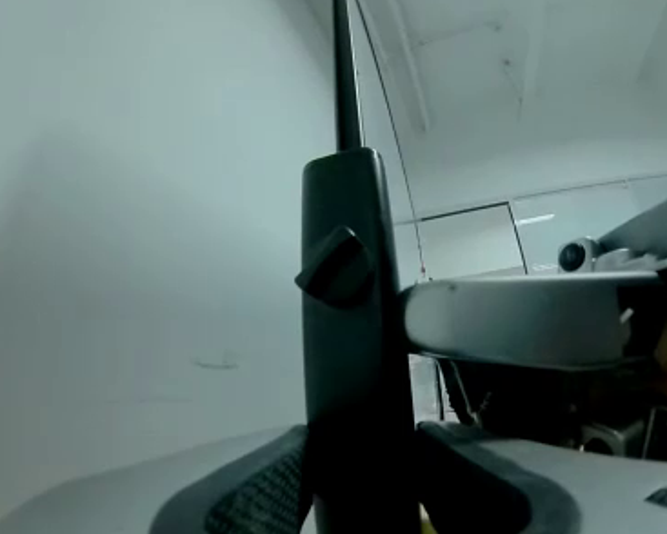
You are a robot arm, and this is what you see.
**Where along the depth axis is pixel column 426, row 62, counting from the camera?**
about 78.5 in

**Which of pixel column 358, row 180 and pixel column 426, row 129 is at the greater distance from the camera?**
pixel column 426, row 129

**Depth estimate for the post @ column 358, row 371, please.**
about 3.7 in

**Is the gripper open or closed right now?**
The gripper's two dark fingers are apart, on either side of the black post, so it isn't fully closed.

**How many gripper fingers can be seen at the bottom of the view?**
Two gripper fingers can be seen.

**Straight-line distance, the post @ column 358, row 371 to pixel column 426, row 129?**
about 118.8 in

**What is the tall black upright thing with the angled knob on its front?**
It looks like a black stand or post with a clamp knob and a thinner pole rising from its top.

